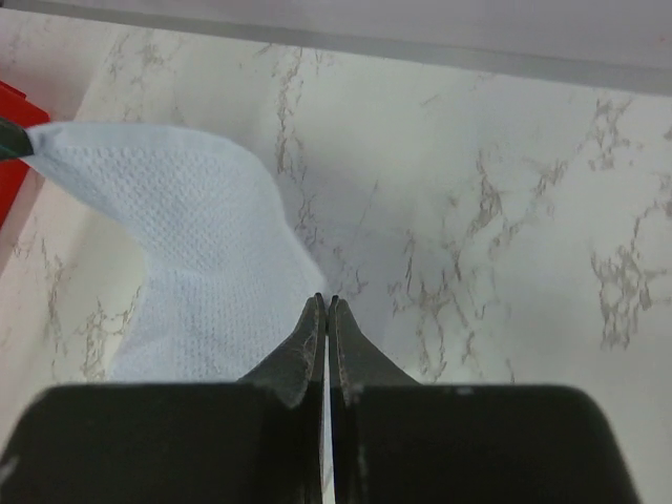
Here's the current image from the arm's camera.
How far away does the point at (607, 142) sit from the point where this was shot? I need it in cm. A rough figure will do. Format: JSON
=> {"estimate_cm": 22}
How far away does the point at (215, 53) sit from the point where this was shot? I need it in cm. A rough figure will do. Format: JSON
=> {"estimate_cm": 35}
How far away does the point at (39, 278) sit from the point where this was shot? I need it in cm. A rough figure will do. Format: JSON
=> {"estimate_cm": 37}
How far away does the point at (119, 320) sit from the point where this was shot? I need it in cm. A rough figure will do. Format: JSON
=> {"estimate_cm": 33}
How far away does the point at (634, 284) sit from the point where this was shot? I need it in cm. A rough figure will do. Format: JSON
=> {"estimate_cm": 21}
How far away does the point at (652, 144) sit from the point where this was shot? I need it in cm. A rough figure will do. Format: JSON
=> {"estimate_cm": 22}
